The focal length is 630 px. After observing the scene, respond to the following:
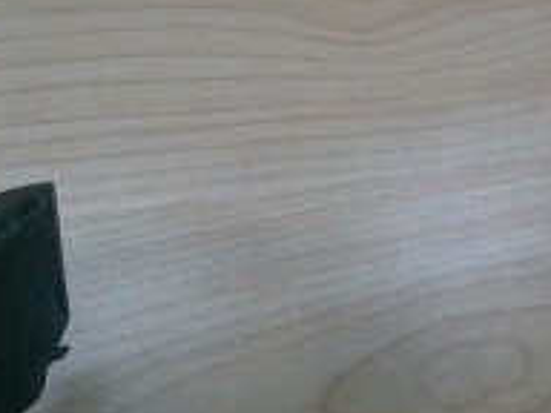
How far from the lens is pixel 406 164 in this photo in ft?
0.483

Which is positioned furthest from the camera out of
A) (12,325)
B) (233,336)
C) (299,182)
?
(299,182)

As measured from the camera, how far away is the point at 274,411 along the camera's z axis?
112 mm

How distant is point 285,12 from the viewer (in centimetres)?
17.1

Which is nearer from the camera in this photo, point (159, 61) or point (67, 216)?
point (67, 216)

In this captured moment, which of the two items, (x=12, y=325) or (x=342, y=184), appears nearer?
(x=12, y=325)

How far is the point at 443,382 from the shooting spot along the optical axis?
119mm

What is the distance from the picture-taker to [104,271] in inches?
4.81

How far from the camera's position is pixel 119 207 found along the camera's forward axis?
0.130 metres

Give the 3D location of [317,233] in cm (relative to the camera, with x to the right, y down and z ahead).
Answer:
(0.9, 0.6, 13.4)

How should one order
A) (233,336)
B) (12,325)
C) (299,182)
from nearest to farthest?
1. (12,325)
2. (233,336)
3. (299,182)

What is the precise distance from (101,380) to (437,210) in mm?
80

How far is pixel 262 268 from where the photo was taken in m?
0.127

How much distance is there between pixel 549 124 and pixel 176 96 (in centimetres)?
9.7

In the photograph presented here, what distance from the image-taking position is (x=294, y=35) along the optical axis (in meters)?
0.166

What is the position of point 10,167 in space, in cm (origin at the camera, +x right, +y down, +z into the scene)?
(-5.5, -0.8, 13.2)

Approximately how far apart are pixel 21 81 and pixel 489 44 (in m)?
0.126

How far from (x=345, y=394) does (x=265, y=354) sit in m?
0.017

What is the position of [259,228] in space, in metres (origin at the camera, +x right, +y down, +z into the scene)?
(-0.003, 0.004, 0.132)

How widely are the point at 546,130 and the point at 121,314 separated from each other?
0.116m

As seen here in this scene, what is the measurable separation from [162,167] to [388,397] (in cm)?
6.7

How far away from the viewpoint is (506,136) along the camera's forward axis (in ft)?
0.518
